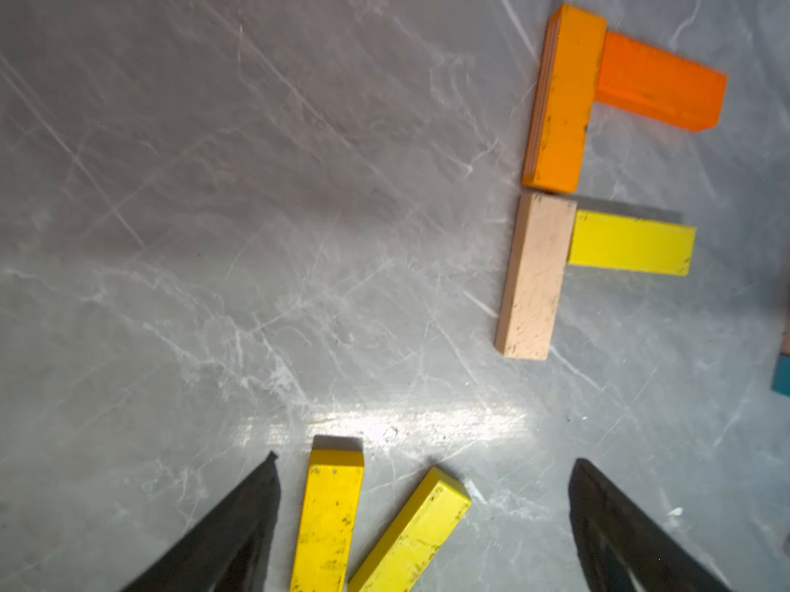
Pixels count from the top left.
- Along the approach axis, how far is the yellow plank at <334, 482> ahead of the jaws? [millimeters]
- 55 millimeters
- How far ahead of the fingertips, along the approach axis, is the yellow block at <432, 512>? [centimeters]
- 5.9 centimeters
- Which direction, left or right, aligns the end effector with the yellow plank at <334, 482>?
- Left
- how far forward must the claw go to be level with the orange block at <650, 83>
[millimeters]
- 157 millimeters
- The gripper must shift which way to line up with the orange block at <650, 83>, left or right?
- Right
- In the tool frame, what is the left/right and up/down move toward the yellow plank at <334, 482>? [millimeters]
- 51 millimeters to the left, 81 millimeters down
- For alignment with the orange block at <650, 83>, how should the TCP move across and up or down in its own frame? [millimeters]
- 128 millimeters to the right, 102 millimeters up
